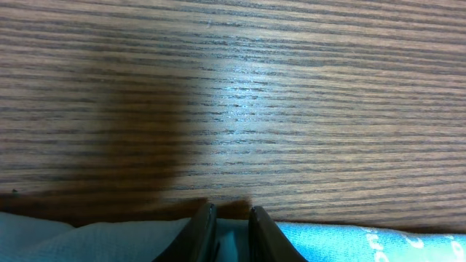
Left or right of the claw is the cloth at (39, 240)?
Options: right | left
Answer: left
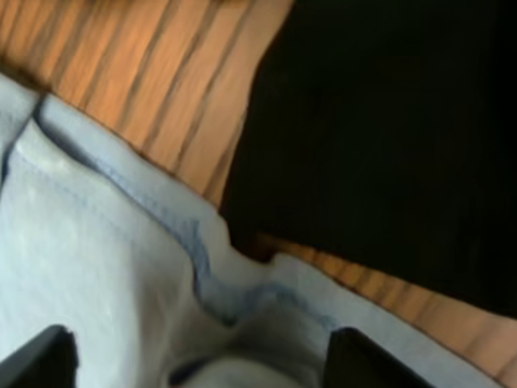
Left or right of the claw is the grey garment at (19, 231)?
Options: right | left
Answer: left
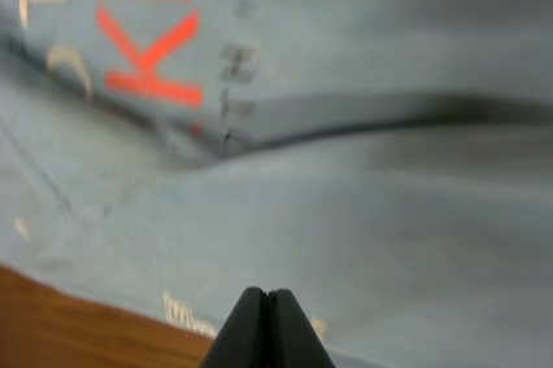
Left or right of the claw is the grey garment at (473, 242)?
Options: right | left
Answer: right
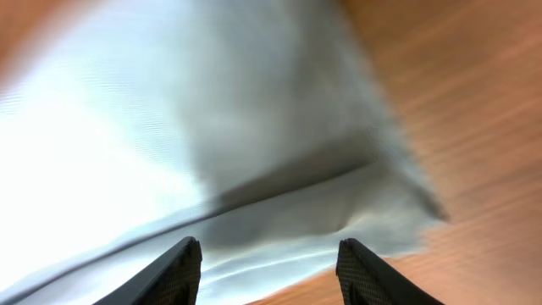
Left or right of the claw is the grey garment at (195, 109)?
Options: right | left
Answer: left
